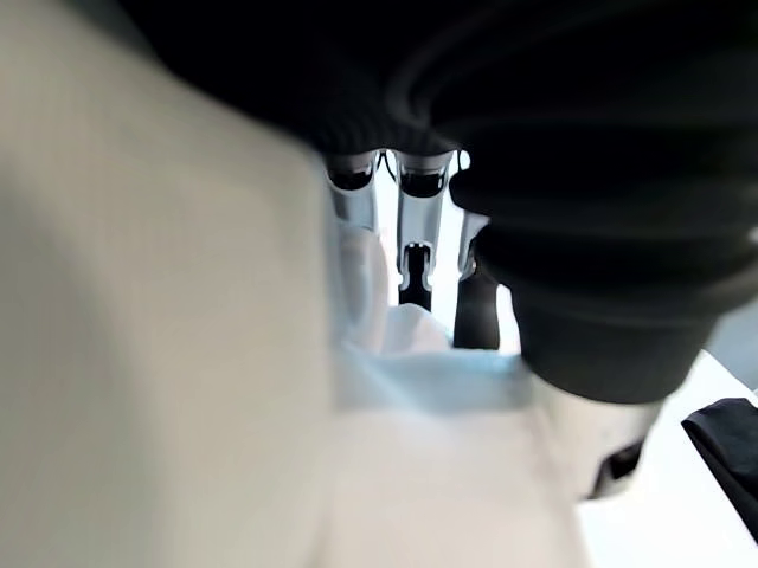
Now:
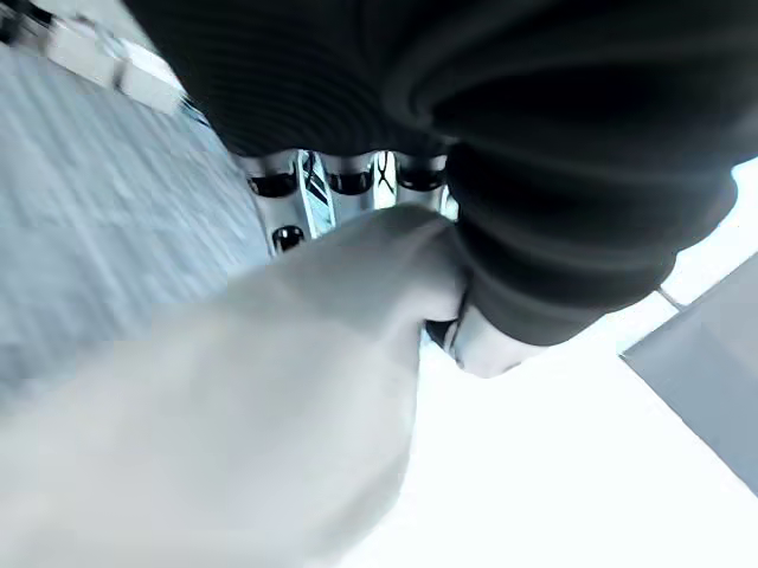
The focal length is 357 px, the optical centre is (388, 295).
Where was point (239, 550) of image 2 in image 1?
out of view
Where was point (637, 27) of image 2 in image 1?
on the gripper
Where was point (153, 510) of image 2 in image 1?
out of view
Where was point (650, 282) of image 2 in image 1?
on the gripper
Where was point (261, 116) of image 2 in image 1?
on the gripper
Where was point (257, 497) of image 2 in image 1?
out of view
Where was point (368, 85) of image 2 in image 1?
on the gripper
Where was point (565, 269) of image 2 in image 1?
on the gripper
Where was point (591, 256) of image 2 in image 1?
on the gripper
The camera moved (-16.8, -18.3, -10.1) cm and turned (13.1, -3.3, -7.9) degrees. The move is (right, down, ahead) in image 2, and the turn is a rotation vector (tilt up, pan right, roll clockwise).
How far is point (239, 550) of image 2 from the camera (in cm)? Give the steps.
In image 1: out of view, so can't triangulate
Depth by eye ~ 11.2 cm
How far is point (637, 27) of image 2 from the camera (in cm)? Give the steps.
In image 1: it moves with the camera, so can't triangulate
Depth by eye ~ 4.4 cm
